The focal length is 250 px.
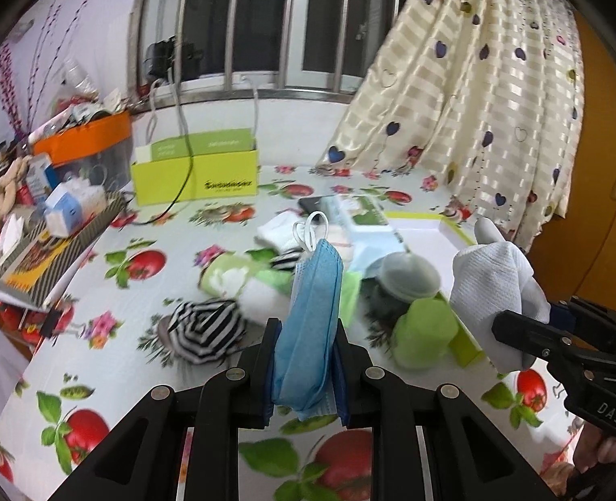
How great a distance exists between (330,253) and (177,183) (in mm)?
439

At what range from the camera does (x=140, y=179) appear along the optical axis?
412 mm

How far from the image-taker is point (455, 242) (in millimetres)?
412

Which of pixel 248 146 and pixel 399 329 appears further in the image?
pixel 248 146

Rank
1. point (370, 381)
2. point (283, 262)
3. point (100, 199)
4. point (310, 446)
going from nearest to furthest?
point (370, 381) < point (310, 446) < point (283, 262) < point (100, 199)

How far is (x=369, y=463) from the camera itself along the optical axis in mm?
140

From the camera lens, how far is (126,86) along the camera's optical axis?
433 mm

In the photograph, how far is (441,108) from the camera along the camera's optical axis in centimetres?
53.2

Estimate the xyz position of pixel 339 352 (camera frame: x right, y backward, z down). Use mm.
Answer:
(12, -89, 39)

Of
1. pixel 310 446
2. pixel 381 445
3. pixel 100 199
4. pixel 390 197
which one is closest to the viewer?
pixel 381 445

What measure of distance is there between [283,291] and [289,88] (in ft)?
1.870

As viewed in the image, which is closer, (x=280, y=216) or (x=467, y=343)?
(x=467, y=343)

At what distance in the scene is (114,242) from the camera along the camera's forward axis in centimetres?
33.5

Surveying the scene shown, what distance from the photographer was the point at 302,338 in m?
0.088

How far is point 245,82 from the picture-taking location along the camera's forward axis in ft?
1.759

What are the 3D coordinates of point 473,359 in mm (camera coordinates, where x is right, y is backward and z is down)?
(190, -217, 120)

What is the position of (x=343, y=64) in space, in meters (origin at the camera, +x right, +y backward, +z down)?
(0.105, -0.563, -0.536)

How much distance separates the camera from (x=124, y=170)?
1.776ft

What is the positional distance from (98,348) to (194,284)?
0.149m

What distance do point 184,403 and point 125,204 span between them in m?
0.544

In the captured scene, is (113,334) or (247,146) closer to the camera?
(113,334)

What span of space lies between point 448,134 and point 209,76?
0.702m

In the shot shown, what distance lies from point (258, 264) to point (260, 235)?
0.067 metres
